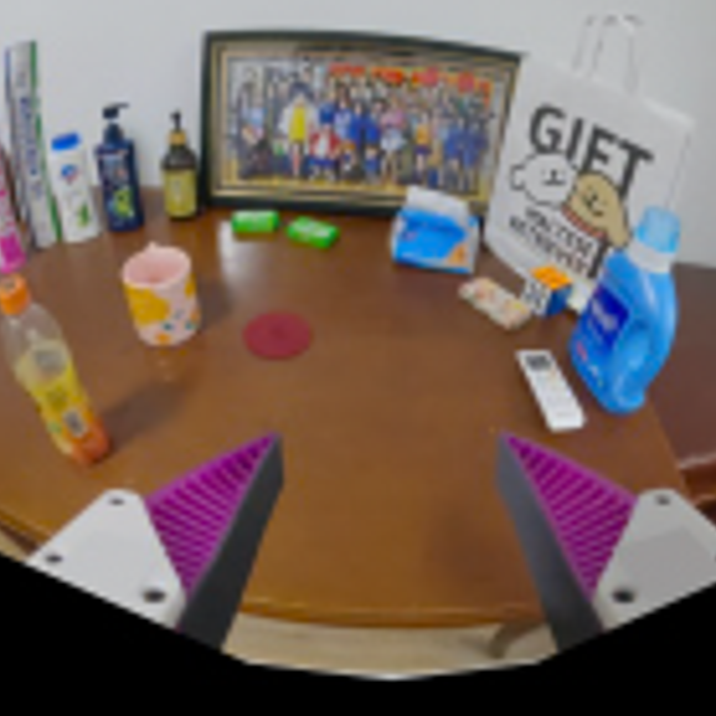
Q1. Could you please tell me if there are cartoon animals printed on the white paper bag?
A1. Yes, there are cartoon animals printed on the white paper bag.

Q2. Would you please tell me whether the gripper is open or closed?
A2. The gripper is open.

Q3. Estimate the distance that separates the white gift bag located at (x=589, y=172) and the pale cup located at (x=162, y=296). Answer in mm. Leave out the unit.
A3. 604

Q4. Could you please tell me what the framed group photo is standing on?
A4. The framed group photo is standing on the brown wooden table.

